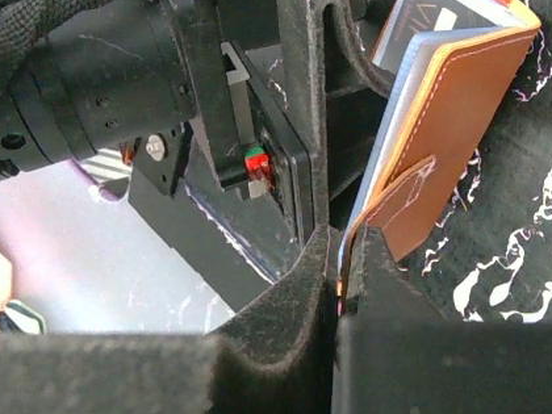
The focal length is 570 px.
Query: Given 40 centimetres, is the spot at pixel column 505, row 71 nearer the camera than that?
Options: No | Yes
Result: Yes
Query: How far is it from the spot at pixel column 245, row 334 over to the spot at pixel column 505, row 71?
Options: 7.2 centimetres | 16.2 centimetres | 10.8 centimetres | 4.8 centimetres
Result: 16.2 centimetres
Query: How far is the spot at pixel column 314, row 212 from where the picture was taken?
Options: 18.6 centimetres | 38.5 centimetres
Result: 18.6 centimetres
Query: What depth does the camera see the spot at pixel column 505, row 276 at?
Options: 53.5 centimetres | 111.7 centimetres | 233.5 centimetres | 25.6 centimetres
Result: 25.6 centimetres
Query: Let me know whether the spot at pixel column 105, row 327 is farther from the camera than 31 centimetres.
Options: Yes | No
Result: Yes
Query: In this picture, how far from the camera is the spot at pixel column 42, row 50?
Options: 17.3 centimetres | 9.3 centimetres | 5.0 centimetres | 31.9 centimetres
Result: 17.3 centimetres
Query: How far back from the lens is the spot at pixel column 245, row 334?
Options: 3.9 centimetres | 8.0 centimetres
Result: 8.0 centimetres
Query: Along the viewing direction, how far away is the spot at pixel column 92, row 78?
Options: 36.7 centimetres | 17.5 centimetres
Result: 17.5 centimetres
